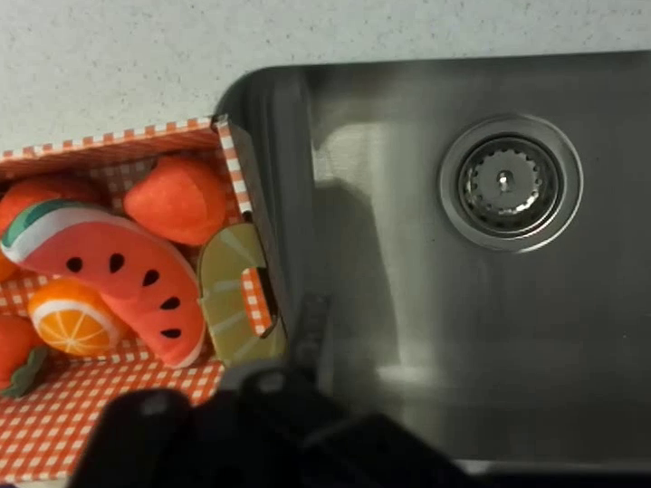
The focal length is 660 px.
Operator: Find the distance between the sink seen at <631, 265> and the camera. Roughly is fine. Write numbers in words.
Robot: Fifty-three centimetres.
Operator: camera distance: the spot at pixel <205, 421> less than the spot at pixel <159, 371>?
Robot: Yes.
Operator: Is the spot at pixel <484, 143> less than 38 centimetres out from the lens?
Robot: No.
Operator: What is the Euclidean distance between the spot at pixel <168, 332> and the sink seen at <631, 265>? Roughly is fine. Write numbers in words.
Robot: Thirty-seven centimetres.
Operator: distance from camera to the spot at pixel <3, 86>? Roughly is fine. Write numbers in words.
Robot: Forty-three centimetres.
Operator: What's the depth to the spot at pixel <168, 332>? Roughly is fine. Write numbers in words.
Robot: Forty centimetres.
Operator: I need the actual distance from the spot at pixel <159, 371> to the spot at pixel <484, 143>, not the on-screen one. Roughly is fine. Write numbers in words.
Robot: Thirty-one centimetres.
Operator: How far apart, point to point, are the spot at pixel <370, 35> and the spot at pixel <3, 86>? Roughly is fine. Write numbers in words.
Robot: Twenty-four centimetres.
